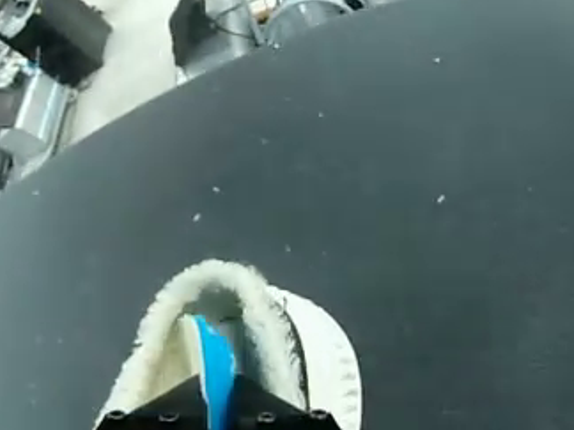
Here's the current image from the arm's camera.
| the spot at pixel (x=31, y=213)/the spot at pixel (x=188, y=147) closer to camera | The spot at pixel (x=188, y=147). |
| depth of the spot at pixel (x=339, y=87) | 19 centimeters. |
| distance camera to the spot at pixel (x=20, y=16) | 141 centimeters. |
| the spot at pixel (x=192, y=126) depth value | 22 centimeters. |
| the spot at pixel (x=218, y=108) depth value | 22 centimeters. |
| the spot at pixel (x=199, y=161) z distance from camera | 21 centimeters. |
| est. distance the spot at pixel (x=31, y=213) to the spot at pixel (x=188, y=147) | 17 centimeters. |
